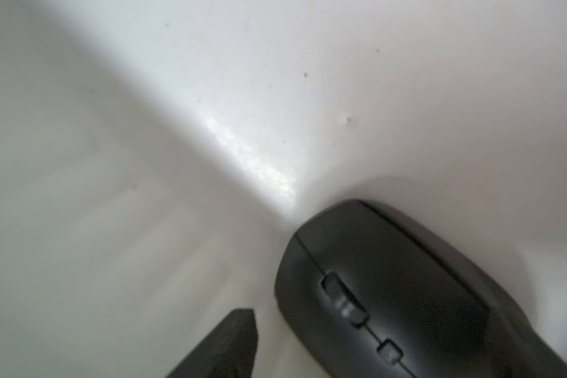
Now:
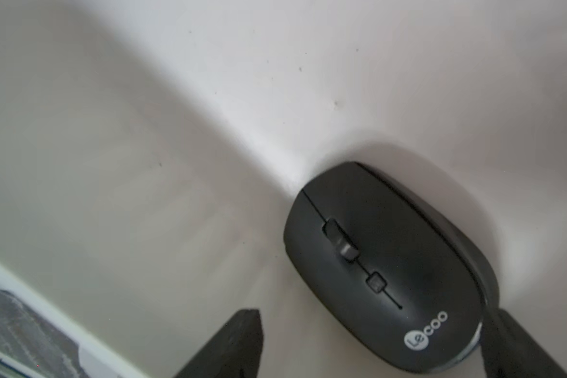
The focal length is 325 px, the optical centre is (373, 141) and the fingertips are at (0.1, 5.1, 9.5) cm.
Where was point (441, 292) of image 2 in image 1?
[471, 364]
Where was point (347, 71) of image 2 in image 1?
[362, 80]
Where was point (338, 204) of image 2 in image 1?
[340, 254]
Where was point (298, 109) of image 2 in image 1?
[300, 125]
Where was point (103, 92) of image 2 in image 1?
[56, 100]
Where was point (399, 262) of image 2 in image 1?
[418, 329]
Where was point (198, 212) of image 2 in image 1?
[176, 246]
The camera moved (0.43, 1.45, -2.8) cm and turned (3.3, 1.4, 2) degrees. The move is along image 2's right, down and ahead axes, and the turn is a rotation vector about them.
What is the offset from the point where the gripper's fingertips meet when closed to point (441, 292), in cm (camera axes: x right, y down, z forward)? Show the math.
Same point in image 1: (471, 364)
Lens distortion: small
Without the rotation = (471, 364) rotated by (-3.3, -1.4, -2) degrees = (475, 387)
Disparity in y = 387 - 292 = 95 px
Pixels from centre = 387 - 141 = 246 px
Depth = (focal length * move down - pixels from centre * move ahead) / disparity = (325 * 1.45 - 246 * (-2.8)) / 95 = (471.25 - (-688.8)) / 95 = 1160.05 / 95 = 12.2 cm
Right of the camera ~ 2.5 cm
Down from the camera ~ 5.3 cm
From the fingertips = (right, down, depth) - fingertips = (2.5, 5.3, 12.2) - (0.1, 5.1, 9.5) = (2.4, 0.2, 2.7) cm
Between the fingers? no
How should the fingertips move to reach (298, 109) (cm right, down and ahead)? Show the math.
Same point in image 1: (300, 125)
Lens distortion: small
Without the rotation = (300, 125) rotated by (-3.3, -1.4, -2) degrees = (291, 146)
Disparity in y = 146 - 109 = 37 px
Pixels from centre = 146 - 141 = 5 px
Depth = (focal length * move down - pixels from centre * move ahead) / disparity = (325 * 1.45 - 5 * (-2.8)) / 37 = (471.25 - (-14)) / 37 = 485.25 / 37 = 13.1 cm
Right of the camera = (x - centre x) * depth / focal length = (298 - 373) * 13.1 / 325 = -3.0 cm
Down from the camera = (y - centre y) * depth / focal length = (109 - 141) * 13.1 / 325 = -1.3 cm
From the fingertips = (right, down, depth) - fingertips = (-3.0, -1.3, 13.1) - (0.1, 5.1, 9.5) = (-3.1, -6.4, 3.6) cm
Between the fingers? no
